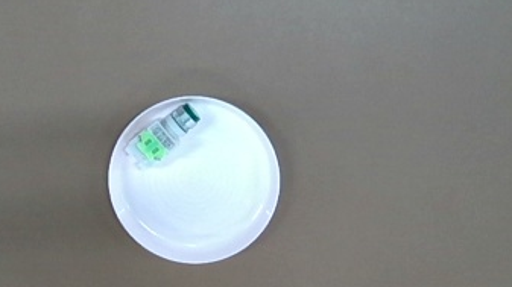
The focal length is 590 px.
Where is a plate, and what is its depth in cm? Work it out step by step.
Position in the image: (196, 207)
Edges: (108, 179), (278, 179)
Apparent span = 278 - 108 = 170 px
Real span: about 18.4 cm
Distance = focal length * real span / apparent span = 590 * 18.4 / 170 = 63.9 cm
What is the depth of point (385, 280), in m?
0.662
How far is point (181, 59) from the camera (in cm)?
63.2
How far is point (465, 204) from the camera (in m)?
0.646
